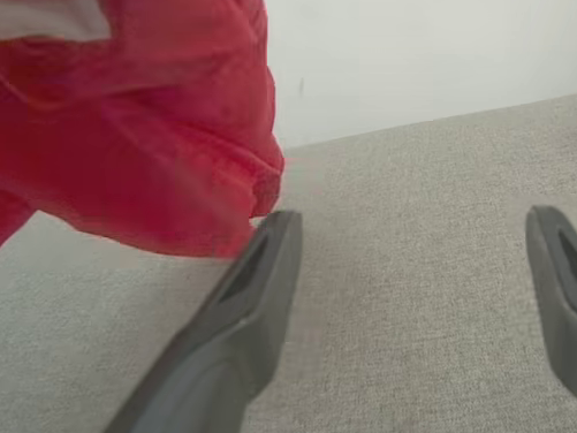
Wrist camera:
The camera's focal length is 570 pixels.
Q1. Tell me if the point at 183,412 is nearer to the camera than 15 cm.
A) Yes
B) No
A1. A

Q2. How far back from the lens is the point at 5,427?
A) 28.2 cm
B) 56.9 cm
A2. A

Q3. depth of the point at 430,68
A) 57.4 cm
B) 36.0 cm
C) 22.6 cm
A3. A

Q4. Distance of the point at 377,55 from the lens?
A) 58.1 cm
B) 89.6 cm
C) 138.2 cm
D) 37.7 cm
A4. A

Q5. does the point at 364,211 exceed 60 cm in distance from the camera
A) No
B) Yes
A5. A

